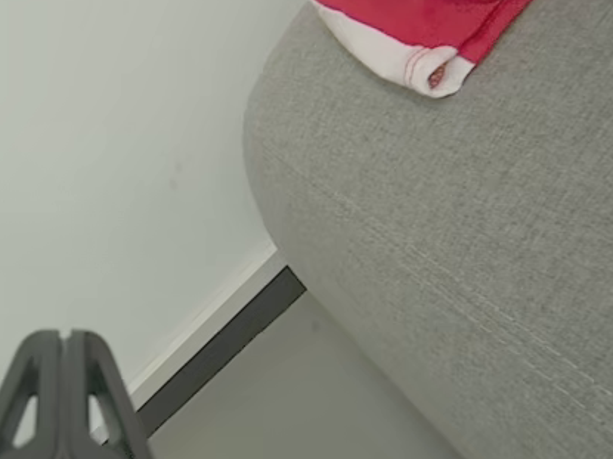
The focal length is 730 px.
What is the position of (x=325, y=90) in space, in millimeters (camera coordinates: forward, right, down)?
(384, 7, -68)

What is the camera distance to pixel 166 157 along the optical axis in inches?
27.40

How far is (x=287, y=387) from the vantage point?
78.2cm

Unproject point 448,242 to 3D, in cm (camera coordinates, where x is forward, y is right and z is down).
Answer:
(28.7, 4.8, 0.5)

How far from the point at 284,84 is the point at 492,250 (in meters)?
0.197

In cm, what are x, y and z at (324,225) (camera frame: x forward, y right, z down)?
(36.9, 0.6, -0.2)

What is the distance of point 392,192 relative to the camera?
32.0cm

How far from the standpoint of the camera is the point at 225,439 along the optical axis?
2.570 feet

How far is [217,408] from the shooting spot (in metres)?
0.823

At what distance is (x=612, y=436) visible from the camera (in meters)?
0.225

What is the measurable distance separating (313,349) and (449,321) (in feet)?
1.692

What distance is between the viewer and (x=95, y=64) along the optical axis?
63.5 centimetres

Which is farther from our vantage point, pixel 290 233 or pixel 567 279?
pixel 290 233

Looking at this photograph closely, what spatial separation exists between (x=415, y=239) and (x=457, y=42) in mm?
76

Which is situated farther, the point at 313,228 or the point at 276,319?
the point at 276,319

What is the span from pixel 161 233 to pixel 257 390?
0.212 meters

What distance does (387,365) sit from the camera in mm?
366

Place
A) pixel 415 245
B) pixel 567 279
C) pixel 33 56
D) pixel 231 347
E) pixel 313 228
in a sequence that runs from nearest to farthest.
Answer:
pixel 567 279 < pixel 415 245 < pixel 313 228 < pixel 33 56 < pixel 231 347

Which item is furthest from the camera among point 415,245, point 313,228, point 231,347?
point 231,347

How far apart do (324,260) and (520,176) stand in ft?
0.430

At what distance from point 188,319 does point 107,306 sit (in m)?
0.093

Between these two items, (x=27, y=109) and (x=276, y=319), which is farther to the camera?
(x=276, y=319)

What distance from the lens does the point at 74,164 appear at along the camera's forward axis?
25.95 inches
